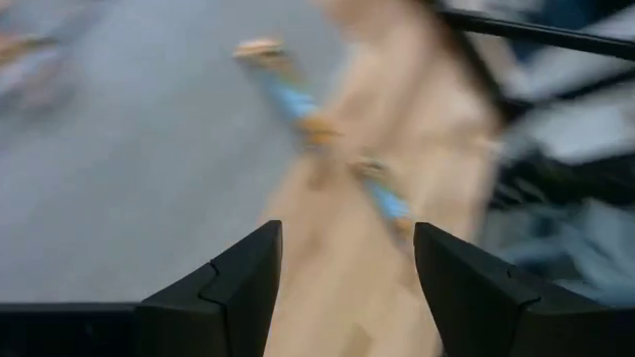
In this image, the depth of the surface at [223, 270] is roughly 7.1 cm.
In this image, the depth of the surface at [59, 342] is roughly 3.5 cm.
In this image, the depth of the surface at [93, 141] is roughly 22.3 cm.
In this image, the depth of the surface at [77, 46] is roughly 22.9 cm.
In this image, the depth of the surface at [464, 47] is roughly 57.5 cm.
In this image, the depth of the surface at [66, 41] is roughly 22.5 cm.
